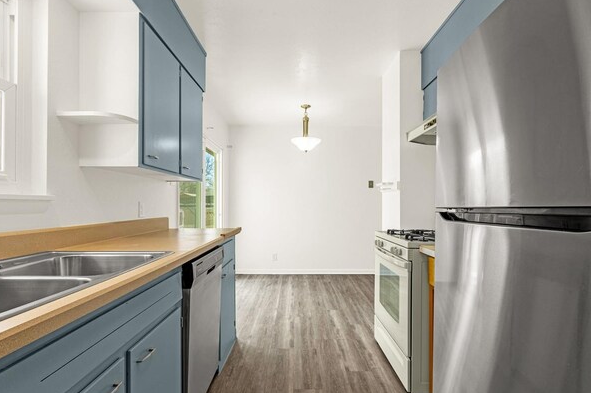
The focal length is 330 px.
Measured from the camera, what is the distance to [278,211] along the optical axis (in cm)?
563

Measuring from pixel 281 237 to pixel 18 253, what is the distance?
442 cm

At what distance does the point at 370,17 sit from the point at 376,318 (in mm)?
2342

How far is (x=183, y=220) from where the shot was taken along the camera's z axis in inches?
147

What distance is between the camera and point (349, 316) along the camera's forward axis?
11.5ft

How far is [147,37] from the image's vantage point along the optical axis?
183 centimetres

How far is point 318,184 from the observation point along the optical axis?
5651 mm

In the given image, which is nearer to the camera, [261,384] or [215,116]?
[261,384]

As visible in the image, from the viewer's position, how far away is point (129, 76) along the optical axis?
1.74 m

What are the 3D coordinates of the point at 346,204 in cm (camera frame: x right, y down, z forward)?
(87, 14, 565)

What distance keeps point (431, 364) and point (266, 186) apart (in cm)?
404

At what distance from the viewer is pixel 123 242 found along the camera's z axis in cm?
187

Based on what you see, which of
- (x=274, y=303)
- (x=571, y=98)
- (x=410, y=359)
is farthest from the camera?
(x=274, y=303)

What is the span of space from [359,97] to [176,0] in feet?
8.05

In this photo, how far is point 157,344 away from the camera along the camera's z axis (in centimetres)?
126

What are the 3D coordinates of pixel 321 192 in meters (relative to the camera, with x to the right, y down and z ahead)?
(0.44, -0.07, 5.65)

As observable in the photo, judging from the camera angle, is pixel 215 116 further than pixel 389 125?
Yes

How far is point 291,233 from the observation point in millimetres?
5642

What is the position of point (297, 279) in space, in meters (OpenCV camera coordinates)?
(0.03, 1.31, 5.26)

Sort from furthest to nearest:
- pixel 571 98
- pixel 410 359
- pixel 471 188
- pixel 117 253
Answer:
pixel 410 359
pixel 117 253
pixel 471 188
pixel 571 98

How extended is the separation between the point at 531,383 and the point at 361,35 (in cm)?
252

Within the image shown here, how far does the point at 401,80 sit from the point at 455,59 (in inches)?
77.7
